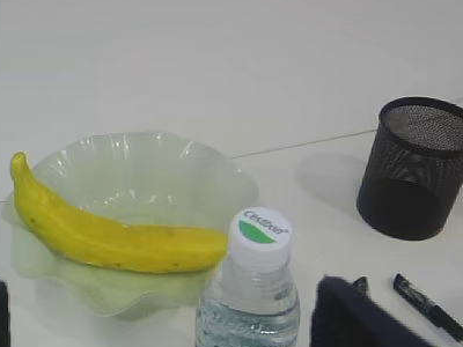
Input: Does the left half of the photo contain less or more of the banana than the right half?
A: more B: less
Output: A
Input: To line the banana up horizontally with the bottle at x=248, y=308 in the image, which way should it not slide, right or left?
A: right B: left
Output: B
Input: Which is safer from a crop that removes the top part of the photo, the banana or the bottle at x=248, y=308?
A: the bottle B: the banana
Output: A
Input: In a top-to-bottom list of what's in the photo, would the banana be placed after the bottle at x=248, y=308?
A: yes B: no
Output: B
